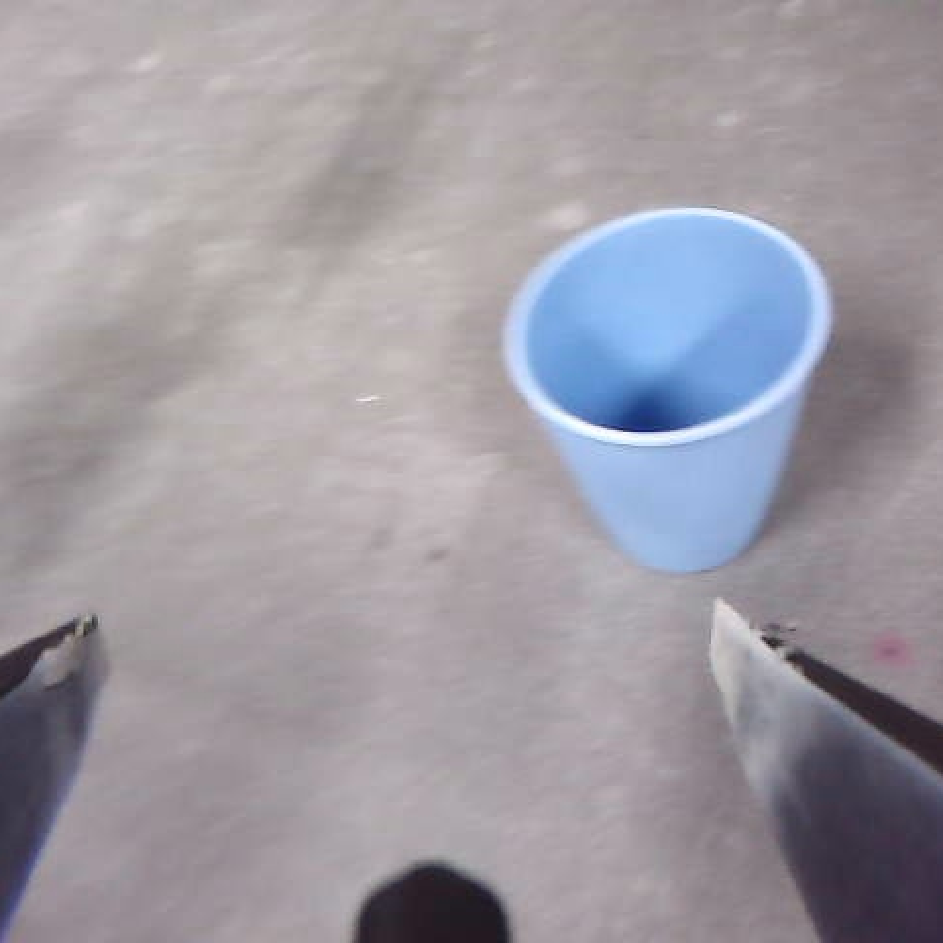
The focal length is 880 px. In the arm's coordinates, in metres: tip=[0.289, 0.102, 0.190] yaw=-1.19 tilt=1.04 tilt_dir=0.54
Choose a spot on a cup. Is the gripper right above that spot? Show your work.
Cup: at (668, 384)
Where the gripper would land: (563, 896)
Error right in the image ~ 0.059 m
Error up in the image ~ 0.156 m
Image right, in the arm's axes = (cos(yaw), sin(yaw)) = (cos(-1.19), sin(-1.19)) = (0.372, -0.928)
Image up, in the arm's axes = (-sin(yaw), cos(yaw)) = (0.928, 0.372)
Move = error right * image right + error up * image up = 0.059 * (0.372, -0.928) + 0.156 * (0.928, 0.372) = (0.167, 0.003) m
Goal = tip + move = (0.289, 0.102) + (0.167, 0.003) = (0.456, 0.105) m
Length of the move = sqrt(0.167**2 + 0.003**2) = 0.167 m
Lined up (within 0.02 m)? 0.167 >= 0.02, so no
